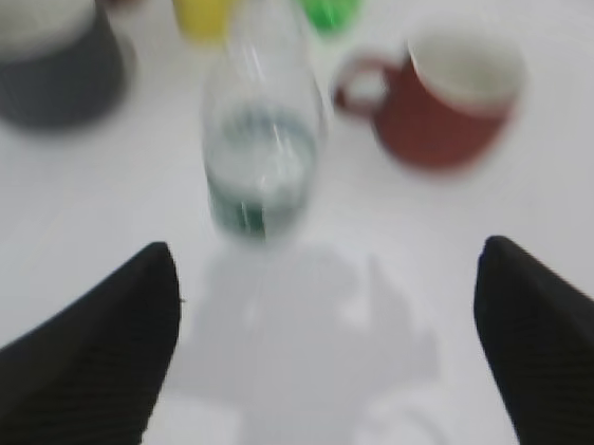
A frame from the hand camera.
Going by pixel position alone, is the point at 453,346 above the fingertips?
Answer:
no
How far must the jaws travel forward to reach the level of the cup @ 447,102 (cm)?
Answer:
15.6
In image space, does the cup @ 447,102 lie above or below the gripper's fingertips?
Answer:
above
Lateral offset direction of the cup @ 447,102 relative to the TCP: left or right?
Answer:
right
